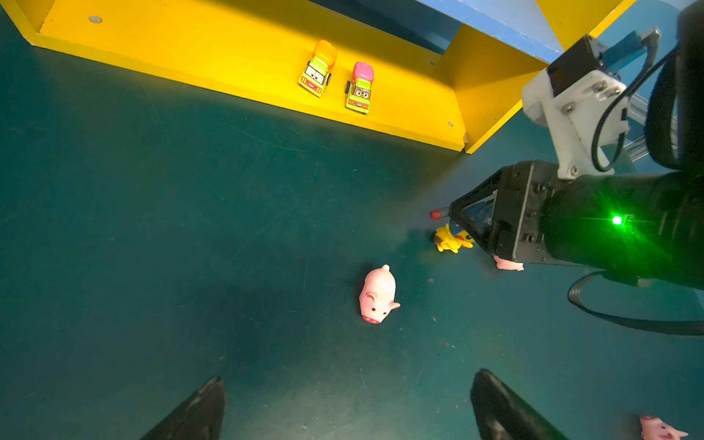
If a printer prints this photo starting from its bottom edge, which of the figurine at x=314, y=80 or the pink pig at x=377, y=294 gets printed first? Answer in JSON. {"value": "the pink pig"}
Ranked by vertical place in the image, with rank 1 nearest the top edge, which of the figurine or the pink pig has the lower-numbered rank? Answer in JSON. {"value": "the figurine"}
